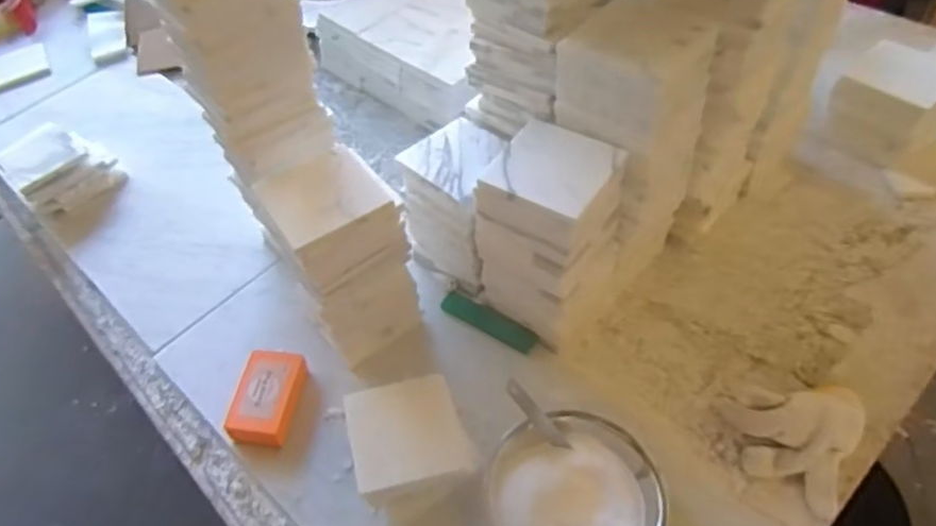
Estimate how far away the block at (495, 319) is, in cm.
75.9
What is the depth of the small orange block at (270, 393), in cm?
70.2
